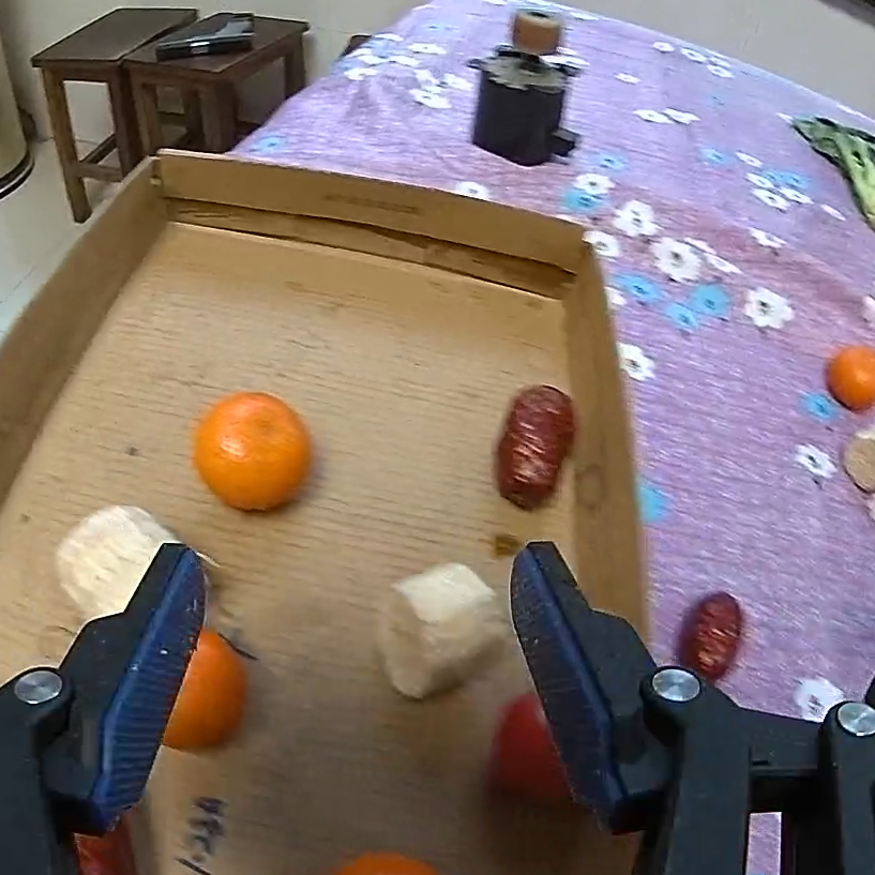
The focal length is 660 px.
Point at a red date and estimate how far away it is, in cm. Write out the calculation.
Location: (534, 443)
Edges: (501, 435), (566, 457)
Size in the image = √((566 − 501)² + (457 − 435)²) = 69 px
Actual size ≈ 2.4 cm
Distance from the camera = focal length × actual size / size in the image = 660 × 2.4 / 69 = 23.0 cm
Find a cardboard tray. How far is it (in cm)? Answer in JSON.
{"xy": [397, 314], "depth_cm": 27.5}
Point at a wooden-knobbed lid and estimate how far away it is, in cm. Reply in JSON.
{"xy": [534, 33], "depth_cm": 34.0}
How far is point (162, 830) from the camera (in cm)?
13.9
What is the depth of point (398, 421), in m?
0.24
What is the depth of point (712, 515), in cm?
22.3
